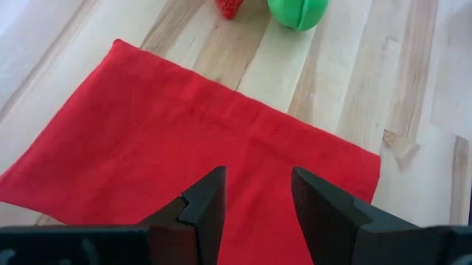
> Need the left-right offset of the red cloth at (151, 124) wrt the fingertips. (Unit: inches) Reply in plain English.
Centering the tool tip on the red cloth at (151, 124) calls for a sideways translation of 2.9 in left.
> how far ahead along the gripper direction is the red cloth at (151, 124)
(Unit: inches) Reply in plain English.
Only counting the approach direction, the red cloth at (151, 124) is forward of the fingertip plane by 2.8 in.
